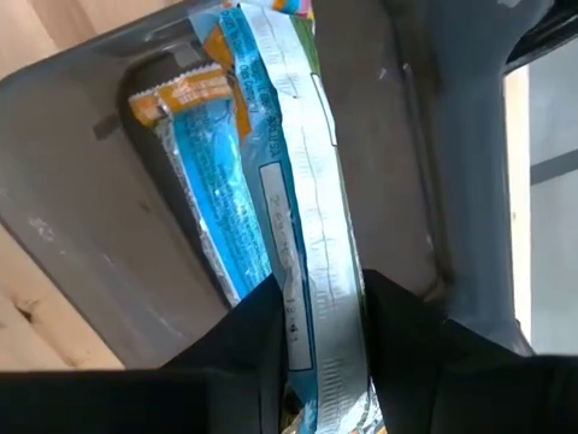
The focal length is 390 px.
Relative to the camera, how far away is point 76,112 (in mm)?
153

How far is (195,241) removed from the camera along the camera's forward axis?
190 mm

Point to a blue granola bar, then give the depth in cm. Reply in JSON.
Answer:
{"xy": [298, 229], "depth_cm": 8.2}

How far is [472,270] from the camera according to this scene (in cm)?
21.1

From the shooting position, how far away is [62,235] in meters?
0.178

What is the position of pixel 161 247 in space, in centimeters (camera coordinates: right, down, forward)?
(-6.2, 1.5, 18.9)

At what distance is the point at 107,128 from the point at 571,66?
4.164ft

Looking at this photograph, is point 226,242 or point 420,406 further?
point 226,242

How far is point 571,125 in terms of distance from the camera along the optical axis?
3.692ft

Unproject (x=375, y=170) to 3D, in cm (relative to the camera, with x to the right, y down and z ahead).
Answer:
(4.0, -2.2, 18.2)

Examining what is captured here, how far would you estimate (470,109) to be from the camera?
0.169 metres

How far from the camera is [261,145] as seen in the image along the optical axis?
84 mm

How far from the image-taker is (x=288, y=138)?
0.081 meters

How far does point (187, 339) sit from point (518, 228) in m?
0.192

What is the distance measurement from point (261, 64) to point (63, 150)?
117 mm

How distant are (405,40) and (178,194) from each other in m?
0.116

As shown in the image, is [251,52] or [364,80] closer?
[251,52]

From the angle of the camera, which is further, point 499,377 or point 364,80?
point 364,80
